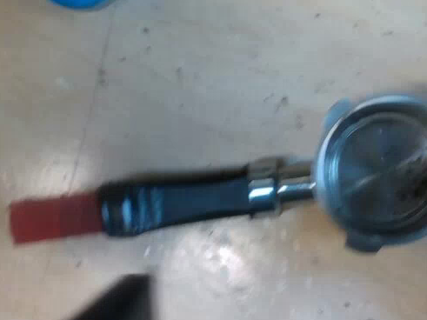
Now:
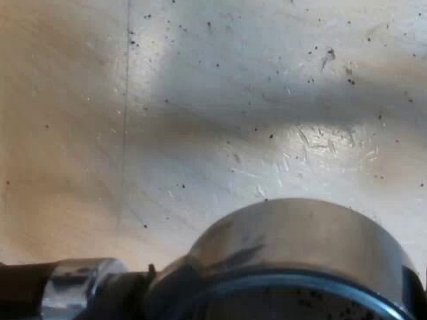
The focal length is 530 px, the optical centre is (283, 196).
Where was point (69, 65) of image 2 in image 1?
[35, 109]
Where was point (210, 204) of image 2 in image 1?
[156, 245]
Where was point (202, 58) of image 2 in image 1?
[169, 108]
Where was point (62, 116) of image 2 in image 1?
[16, 157]
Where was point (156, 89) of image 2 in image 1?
[120, 133]
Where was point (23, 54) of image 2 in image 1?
out of view
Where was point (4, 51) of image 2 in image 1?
out of view
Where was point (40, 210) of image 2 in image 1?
out of view
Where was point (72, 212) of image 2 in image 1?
[4, 256]
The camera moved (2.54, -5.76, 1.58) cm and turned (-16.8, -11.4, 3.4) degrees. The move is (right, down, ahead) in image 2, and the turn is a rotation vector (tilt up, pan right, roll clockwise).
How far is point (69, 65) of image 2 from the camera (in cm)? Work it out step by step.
Match in image 1: (35, 109)
Lens distortion: small
Corrected for the turn = (35, 109) rotated by (16.8, 11.4, -3.4) degrees = (129, -38)
Shift in y = -38 − 65 = -103 px
Pixels from centre = -38 − 196 = -234 px
Depth = (focal length × move down − pixels from centre × move ahead) ÷ shift = (530 × (-5.76) − (-234) × 1.58) ÷ (-103) = (-3052.8 − (-369.72)) ÷ (-103) = -2683.08 ÷ (-103) = 26.0 cm
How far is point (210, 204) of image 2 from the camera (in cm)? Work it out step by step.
Match in image 1: (156, 245)
Lens distortion: small
Corrected for the turn = (156, 245) rotated by (16.8, 11.4, -3.4) degrees = (262, 93)
Shift in y = 93 − 204 = -111 px
Pixels from centre = 93 − 196 = -103 px
Depth = (focal length × move down − pixels from centre × move ahead) ÷ shift = (530 × (-5.76) − (-103) × 1.58) ÷ (-111) = (-3052.8 − (-162.74)) ÷ (-111) = -2890.06 ÷ (-111) = 26.0 cm
